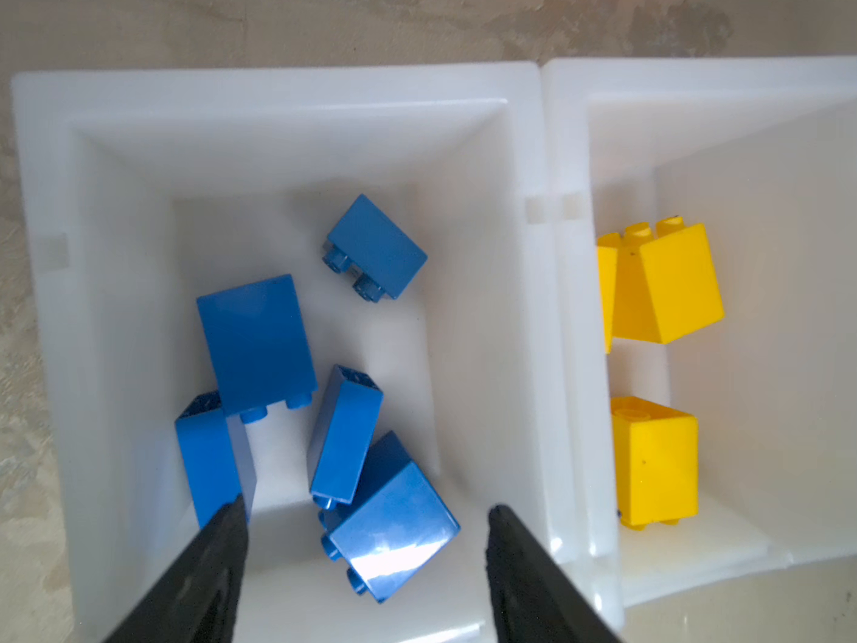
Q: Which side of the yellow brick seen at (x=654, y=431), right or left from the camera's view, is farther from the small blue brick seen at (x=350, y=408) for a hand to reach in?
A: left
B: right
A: B
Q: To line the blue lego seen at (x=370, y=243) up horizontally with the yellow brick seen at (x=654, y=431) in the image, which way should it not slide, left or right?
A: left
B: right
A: A
